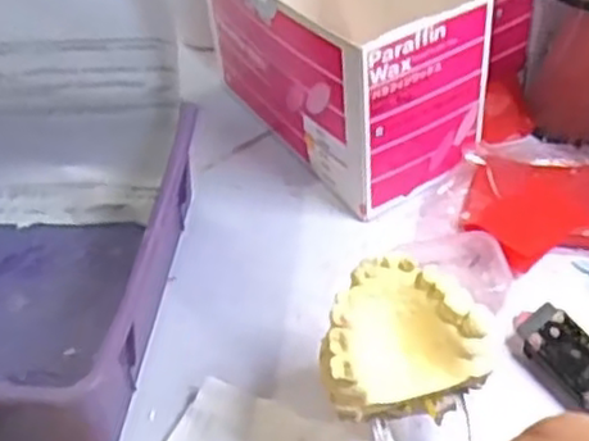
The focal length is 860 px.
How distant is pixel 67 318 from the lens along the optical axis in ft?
1.37

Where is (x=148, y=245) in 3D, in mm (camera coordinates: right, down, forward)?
(-59, 10, 360)

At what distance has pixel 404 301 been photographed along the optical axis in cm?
32.9

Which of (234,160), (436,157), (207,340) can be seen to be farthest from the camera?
(234,160)

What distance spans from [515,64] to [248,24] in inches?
6.35

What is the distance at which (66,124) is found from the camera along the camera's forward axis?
46.5 cm

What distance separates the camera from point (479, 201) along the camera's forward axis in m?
0.45

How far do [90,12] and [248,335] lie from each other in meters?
0.17

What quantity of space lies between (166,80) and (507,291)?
19.6 cm

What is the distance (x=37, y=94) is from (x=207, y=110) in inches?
4.33

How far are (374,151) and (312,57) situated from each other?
0.05 metres

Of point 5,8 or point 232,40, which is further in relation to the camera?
point 232,40

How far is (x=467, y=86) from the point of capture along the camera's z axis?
43.4cm

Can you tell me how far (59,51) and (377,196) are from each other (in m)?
0.17

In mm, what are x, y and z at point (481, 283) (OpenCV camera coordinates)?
(87, 29, 393)

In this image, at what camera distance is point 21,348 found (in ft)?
1.34

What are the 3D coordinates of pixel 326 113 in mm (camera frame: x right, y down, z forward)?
(16, -53, 429)

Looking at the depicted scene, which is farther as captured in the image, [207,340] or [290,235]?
[290,235]

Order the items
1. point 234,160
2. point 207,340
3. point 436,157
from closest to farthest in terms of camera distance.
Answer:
point 207,340, point 436,157, point 234,160

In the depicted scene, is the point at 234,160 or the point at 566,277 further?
the point at 234,160

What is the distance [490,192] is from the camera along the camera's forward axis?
0.45 m

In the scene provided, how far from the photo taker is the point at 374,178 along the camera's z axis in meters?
0.43

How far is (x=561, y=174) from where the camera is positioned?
17.86 inches
